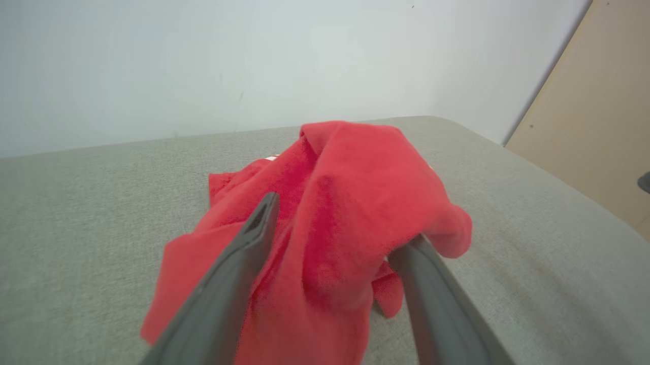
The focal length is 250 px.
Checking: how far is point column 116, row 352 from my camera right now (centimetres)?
I'd say 12.6 centimetres.
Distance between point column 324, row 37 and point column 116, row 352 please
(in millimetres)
Straight line: 564 millimetres.
